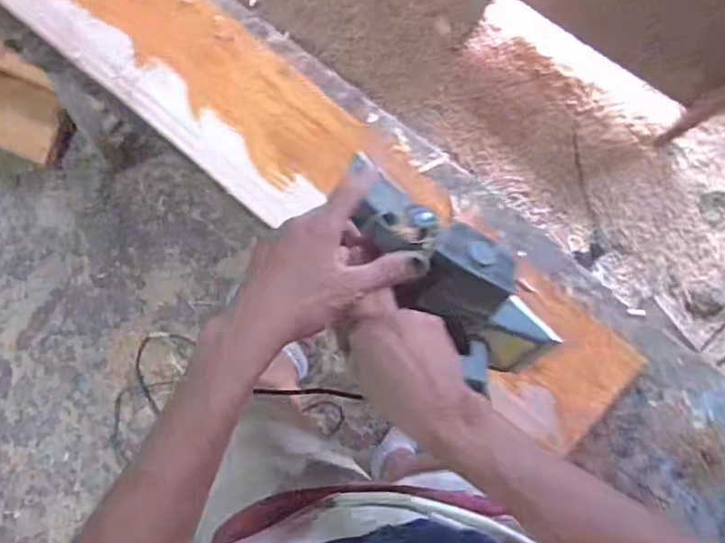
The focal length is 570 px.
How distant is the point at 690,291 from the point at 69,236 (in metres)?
1.495

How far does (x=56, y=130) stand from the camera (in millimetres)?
1308

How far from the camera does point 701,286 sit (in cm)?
143.0

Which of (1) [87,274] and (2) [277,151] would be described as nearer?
(2) [277,151]

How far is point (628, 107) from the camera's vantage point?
1358 millimetres

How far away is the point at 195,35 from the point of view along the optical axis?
664 millimetres

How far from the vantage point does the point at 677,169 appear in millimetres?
1402

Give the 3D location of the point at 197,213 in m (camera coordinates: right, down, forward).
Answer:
(-0.407, -0.147, 1.380)

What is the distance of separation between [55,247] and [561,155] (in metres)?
1.232

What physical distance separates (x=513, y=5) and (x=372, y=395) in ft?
3.707

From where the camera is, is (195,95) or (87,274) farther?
(87,274)

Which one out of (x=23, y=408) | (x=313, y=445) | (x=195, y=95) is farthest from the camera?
(x=23, y=408)

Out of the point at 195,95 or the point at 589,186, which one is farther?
the point at 589,186

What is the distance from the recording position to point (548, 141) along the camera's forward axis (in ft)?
4.510

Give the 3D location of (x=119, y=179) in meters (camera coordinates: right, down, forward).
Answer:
(-0.589, -0.225, 1.342)

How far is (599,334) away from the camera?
0.719 meters

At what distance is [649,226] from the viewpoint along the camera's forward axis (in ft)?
4.602

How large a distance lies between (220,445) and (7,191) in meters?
1.250

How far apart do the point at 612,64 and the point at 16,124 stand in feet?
4.587

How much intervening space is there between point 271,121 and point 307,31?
0.808 m

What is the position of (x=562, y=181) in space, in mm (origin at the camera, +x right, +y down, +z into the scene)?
(473, -220, 1390)

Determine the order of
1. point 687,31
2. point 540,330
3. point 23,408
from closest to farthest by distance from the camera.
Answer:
point 540,330
point 687,31
point 23,408

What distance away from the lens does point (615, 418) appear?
0.766 metres
